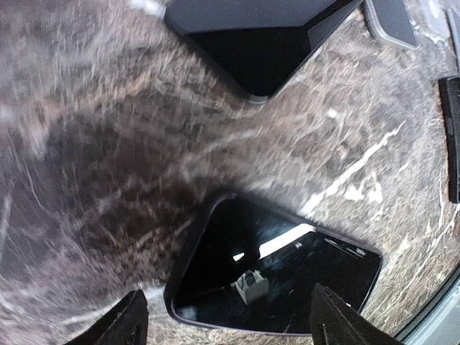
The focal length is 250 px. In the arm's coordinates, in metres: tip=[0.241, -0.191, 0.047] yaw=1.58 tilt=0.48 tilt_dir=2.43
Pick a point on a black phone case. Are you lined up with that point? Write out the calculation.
Black phone case: pixel (197, 228)
Spot straight below the gripper: (211, 276)
Error right in the image: about -0.006 m
Error up in the image: about 0.025 m
Image right, in the arm's axes = (cos(yaw), sin(yaw)) = (cos(1.58), sin(1.58)) = (-0.009, 1.000)
Image up, in the arm's axes = (-sin(yaw), cos(yaw)) = (-1.000, -0.009)
Move = error right * image right + error up * image up = -0.006 * (-0.009, 1.000) + 0.025 * (-1.000, -0.009) = (-0.025, -0.006) m
Goal = tip + move = (0.241, -0.191) + (-0.025, -0.006) = (0.216, -0.197) m
Distance to move = sqrt((-0.025)^2 + (-0.006)^2) = 0.026 m
Lined up (within 0.02 m)? 0.026 >= 0.02, so no
